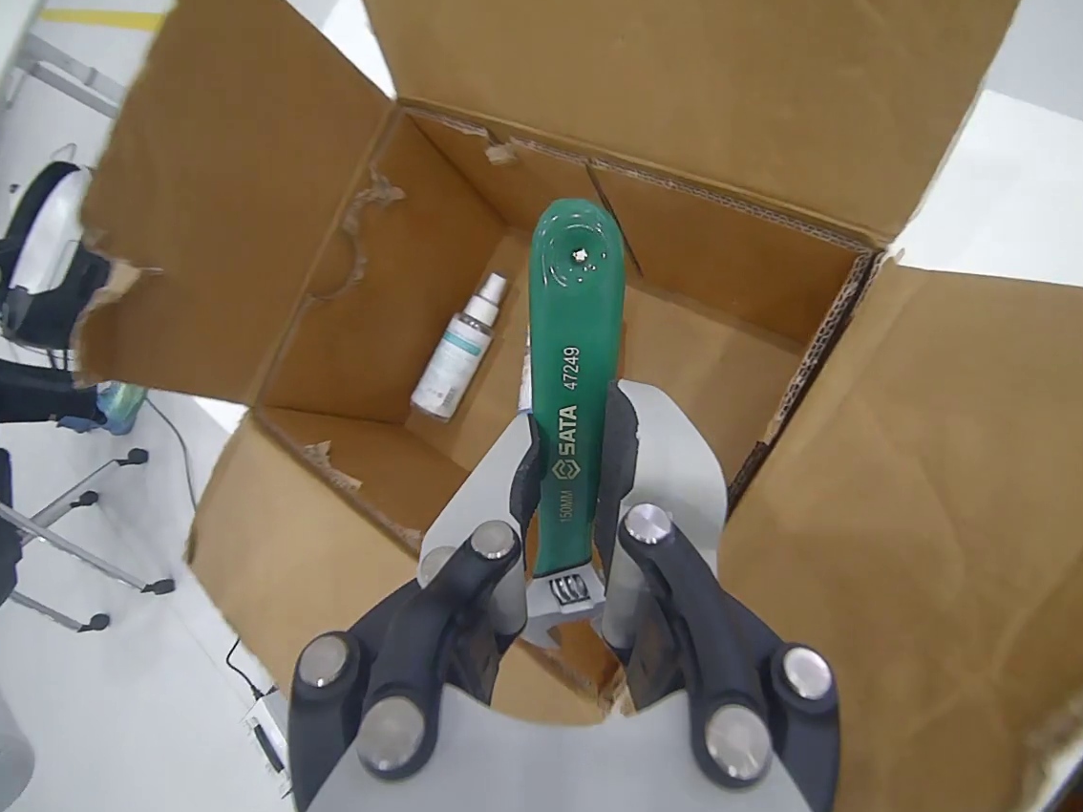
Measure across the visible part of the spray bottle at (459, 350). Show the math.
Actual size: about 14.1 cm
Edge pixels: (427, 414), (500, 274)
Size in pixels = sqrt((500 - 427)^2 + (414 - 274)^2) = 158 px
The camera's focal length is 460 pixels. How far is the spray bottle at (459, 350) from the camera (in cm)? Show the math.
Depth = focal length * actual size / size in pixels = 460 * 14.1 / 158 = 41.1 cm
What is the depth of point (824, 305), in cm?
24.9
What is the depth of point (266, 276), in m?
0.283
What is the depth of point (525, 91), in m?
0.230
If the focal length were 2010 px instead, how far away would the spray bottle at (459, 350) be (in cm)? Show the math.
Depth = focal length * actual size / size in pixels = 2010 * 14.1 / 158 = 179.4 cm
